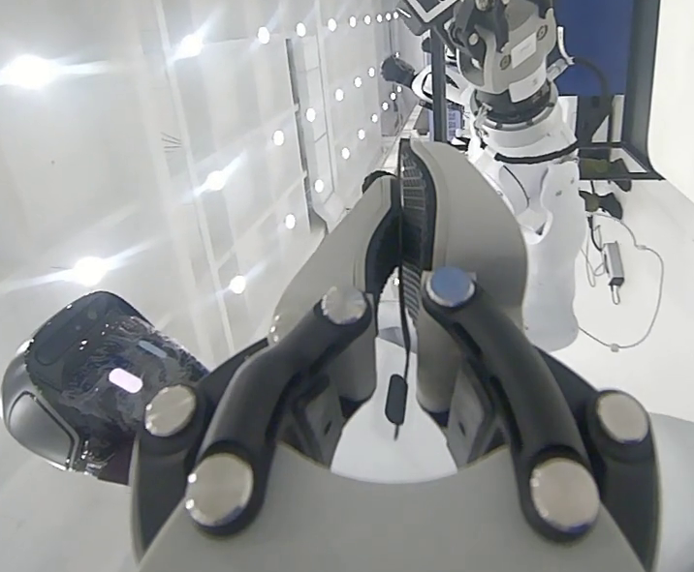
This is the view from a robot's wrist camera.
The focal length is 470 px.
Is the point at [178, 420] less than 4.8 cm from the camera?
nope
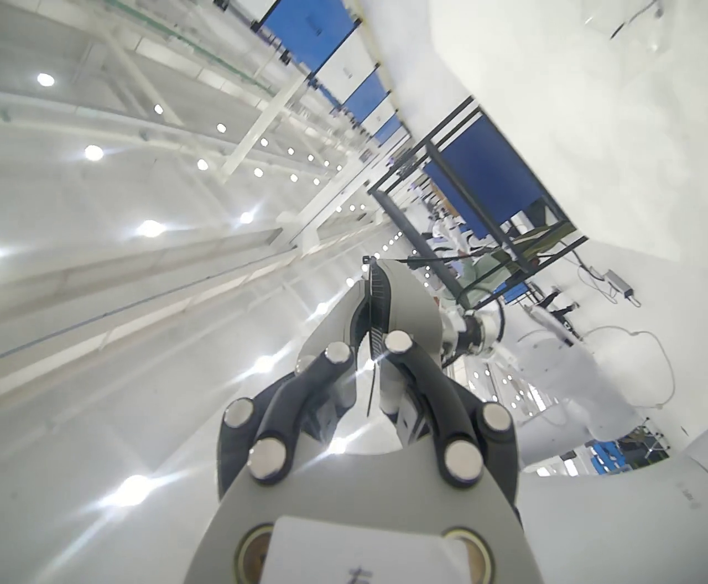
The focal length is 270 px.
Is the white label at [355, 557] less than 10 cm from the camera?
yep
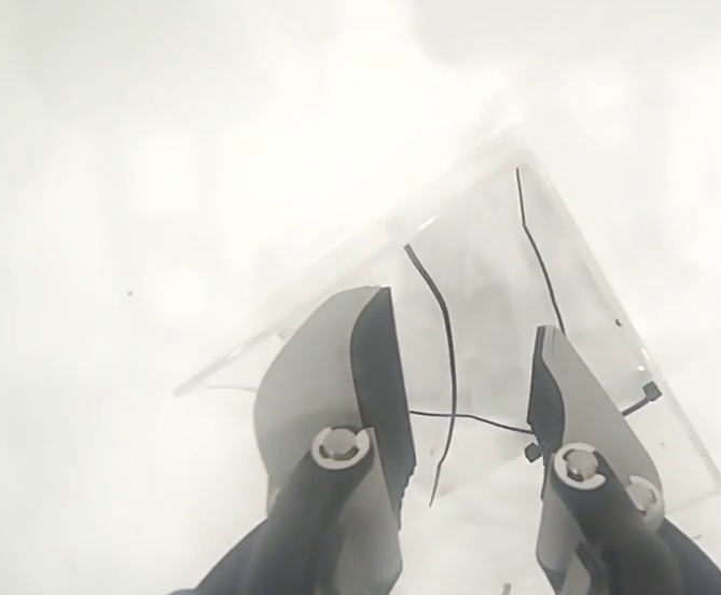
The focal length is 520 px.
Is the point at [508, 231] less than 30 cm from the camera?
yep
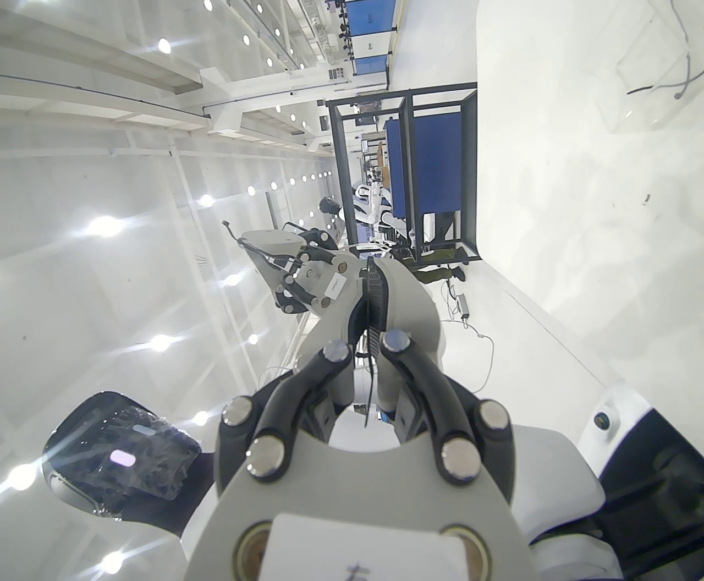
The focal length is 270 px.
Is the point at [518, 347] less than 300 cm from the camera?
yep
